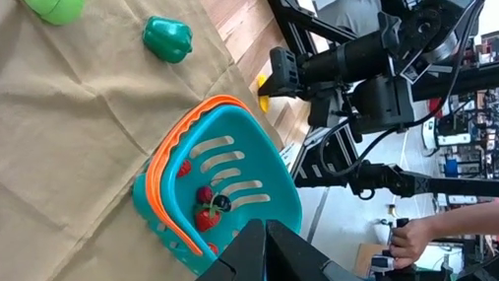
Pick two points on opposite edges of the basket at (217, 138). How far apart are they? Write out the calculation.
Real size ≈ 16.8 cm
Edge pixels: (158, 235), (275, 149)
Size in pixels = sqrt((275 - 158)^2 + (235 - 149)^2) = 145 px
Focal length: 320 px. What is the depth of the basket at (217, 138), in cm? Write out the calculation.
Depth = focal length * real size / size in pixels = 320 * 16.8 / 145 = 37.1 cm
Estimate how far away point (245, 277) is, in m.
0.065
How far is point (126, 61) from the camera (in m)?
0.348
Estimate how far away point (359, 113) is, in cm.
44.9
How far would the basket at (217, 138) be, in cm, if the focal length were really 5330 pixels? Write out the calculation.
Depth = focal length * real size / size in pixels = 5330 * 16.8 / 145 = 617.5 cm
